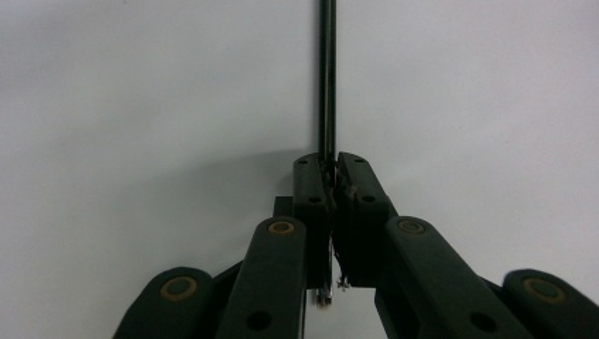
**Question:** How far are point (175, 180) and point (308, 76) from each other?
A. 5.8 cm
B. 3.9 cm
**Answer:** A

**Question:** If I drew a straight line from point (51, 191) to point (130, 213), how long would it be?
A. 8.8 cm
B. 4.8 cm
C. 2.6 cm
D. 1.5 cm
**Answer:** C

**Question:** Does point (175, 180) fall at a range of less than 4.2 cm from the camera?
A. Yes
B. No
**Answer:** B

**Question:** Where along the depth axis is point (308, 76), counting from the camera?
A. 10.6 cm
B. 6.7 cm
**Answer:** A

